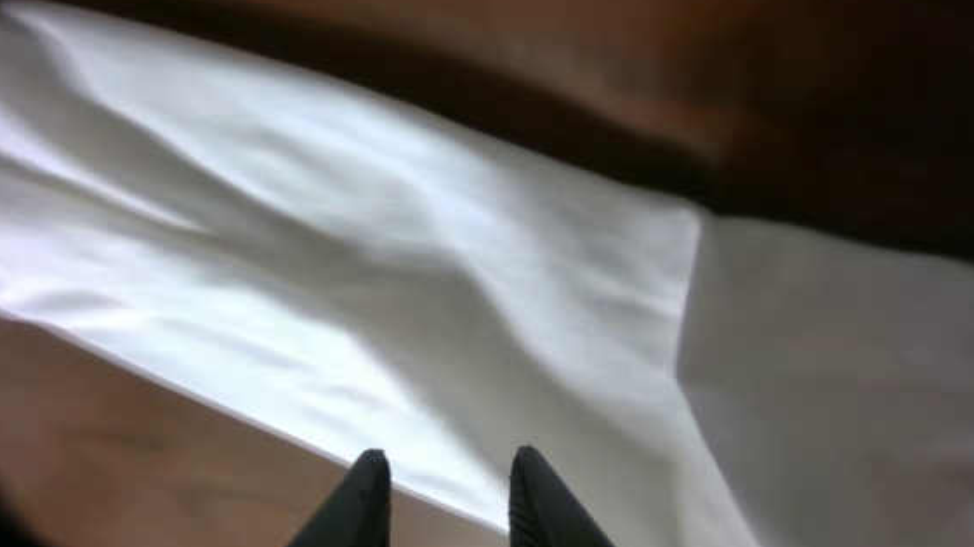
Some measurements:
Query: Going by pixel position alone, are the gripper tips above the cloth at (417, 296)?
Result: No.
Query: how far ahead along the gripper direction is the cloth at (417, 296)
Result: Roughly 0.072 m.
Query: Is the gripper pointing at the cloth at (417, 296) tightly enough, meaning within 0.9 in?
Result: Yes.
